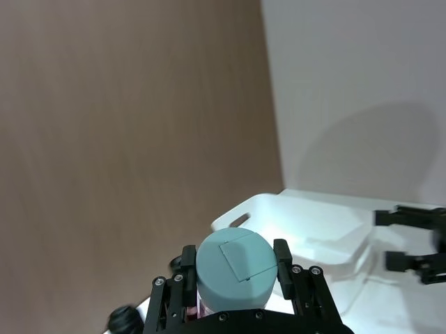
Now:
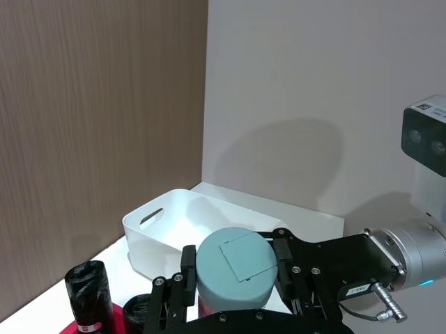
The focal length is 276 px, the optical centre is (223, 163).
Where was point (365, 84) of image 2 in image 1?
out of view
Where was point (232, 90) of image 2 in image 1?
[300, 92]
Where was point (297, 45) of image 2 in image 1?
[360, 31]
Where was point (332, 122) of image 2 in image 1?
[418, 101]
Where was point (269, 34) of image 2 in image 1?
[327, 29]
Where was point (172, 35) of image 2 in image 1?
[235, 56]
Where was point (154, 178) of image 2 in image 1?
[238, 188]
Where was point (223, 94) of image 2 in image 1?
[292, 99]
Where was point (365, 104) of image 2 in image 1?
out of view
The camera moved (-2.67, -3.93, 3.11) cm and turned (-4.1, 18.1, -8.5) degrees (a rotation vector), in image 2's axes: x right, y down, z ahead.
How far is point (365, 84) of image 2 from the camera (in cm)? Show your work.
In image 1: out of view, so can't triangulate
Estimated depth ~ 68.5 cm
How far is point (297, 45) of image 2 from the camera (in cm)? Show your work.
In image 1: (360, 31)
Lens distortion: small
With the camera's turn undone = (360, 31) rotated by (4.1, -18.1, 8.5) degrees = (284, 36)
Parallax in x = 284 - 297 = -13 px
Pixels from centre = 284 - 223 = 61 px
Depth = (focal length * move right - pixels from centre * move ahead) / parallax = (276 * (-2.67) - 61 * 3.11) / (-13) = (-736.92 - 189.71) / (-13) = -926.63 / (-13) = 71.3 cm
